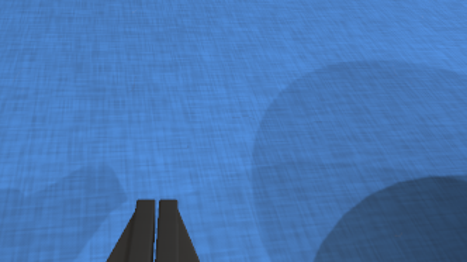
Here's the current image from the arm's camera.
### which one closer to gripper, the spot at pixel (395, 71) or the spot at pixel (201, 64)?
the spot at pixel (201, 64)

